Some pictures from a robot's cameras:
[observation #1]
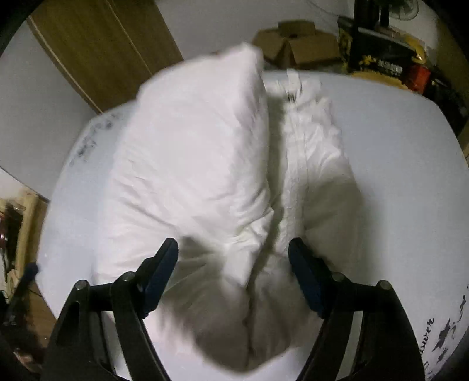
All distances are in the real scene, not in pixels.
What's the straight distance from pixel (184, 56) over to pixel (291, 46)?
97.8 cm
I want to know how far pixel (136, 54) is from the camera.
78.4 cm
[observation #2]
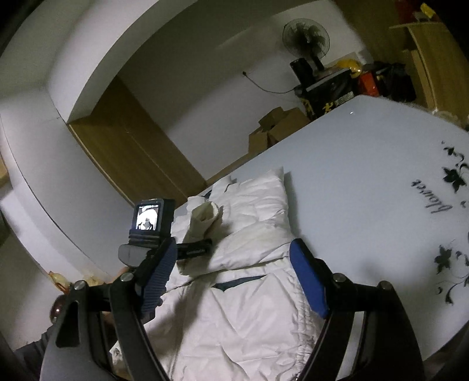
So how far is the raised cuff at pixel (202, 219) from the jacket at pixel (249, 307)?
21.3 cm
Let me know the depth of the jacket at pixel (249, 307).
21.8 cm
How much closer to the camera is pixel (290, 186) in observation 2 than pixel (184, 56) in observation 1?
77.1 cm
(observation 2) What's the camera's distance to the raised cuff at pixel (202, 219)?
38.0 cm
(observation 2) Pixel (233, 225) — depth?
37.1 cm
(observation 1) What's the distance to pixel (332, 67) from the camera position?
91.6 cm
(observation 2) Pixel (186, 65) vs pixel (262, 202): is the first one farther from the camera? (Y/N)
Y
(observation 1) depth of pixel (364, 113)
23.5 cm
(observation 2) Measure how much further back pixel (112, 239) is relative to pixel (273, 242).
58.6 cm
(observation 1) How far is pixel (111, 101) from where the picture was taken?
74.8 cm
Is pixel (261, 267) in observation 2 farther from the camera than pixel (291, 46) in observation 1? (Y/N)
N
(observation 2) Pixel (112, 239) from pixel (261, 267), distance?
95.7 cm
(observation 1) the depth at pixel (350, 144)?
22.2 cm
